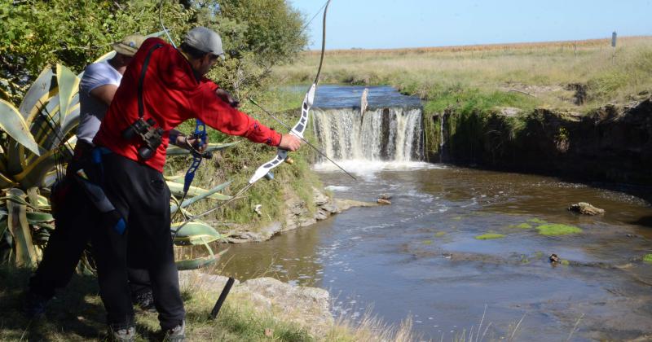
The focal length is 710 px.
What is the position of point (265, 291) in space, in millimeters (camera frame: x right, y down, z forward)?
(-676, 1339, 7863)

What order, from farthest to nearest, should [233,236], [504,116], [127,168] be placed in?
[504,116] → [233,236] → [127,168]

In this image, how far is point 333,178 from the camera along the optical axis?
2089 cm

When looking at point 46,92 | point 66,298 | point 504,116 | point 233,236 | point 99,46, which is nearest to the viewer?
point 66,298

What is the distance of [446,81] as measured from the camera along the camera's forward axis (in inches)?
1216

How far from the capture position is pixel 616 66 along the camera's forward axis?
25266 millimetres

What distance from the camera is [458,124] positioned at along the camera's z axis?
24062 millimetres

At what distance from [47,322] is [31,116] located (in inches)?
97.8

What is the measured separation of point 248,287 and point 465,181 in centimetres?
1349

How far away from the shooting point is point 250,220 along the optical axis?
1420cm

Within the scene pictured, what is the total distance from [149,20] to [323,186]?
370 inches

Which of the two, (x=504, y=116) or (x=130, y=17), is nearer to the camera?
(x=130, y=17)

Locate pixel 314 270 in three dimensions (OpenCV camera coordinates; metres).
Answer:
(-0.18, 1.66, 11.70)

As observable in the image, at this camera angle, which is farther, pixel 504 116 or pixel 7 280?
pixel 504 116

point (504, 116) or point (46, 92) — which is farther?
point (504, 116)

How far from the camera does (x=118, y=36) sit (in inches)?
350

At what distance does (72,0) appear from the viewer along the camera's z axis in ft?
29.6

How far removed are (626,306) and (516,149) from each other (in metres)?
13.0

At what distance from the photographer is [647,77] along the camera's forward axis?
2209 centimetres

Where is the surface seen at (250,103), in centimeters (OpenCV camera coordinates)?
(-167, -149, 1562)

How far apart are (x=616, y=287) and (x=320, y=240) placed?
552 cm

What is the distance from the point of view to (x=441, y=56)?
6781cm

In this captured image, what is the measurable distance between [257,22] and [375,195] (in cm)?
1349
